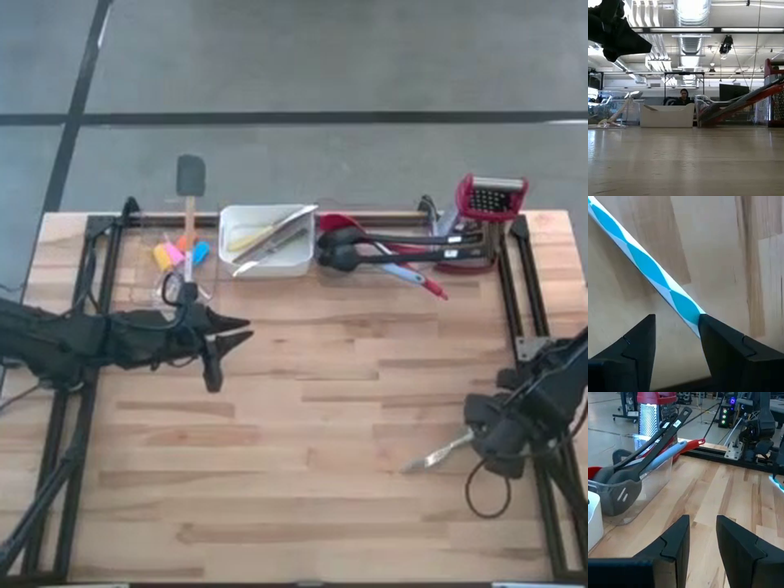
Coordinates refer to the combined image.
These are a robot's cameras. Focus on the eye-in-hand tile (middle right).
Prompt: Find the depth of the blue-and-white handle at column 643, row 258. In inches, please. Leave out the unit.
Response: 3.6

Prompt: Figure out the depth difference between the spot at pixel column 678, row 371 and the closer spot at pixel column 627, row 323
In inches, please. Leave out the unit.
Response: 0.9

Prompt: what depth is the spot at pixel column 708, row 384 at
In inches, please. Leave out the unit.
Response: 5.5

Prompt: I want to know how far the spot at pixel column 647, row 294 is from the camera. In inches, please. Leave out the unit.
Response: 4.3

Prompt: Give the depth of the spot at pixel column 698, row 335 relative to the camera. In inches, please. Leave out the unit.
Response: 4.3

